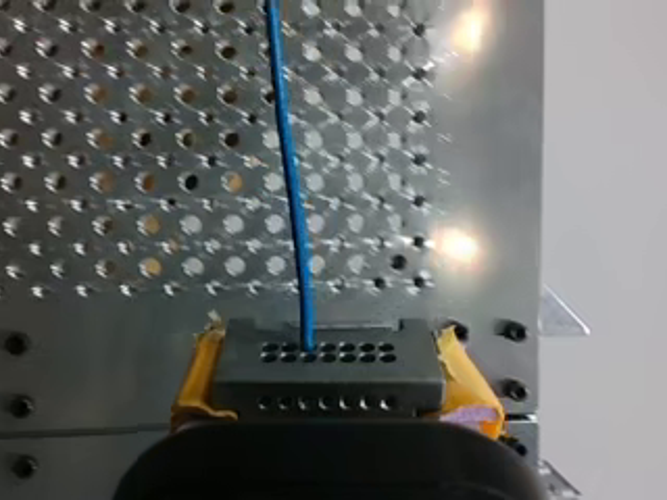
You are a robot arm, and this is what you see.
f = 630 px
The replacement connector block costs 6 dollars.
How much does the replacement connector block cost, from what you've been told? The replacement connector block costs 6 dollars.
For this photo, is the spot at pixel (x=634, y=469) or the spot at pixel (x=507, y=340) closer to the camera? spot at pixel (x=507, y=340)
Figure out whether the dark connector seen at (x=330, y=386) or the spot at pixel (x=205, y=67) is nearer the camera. dark connector seen at (x=330, y=386)
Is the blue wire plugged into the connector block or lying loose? The blue wire's end is in one of the holes of the connector block.
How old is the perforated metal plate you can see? I can't tell its age from the photo.
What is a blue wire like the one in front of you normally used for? Carrying electrical current or signals.
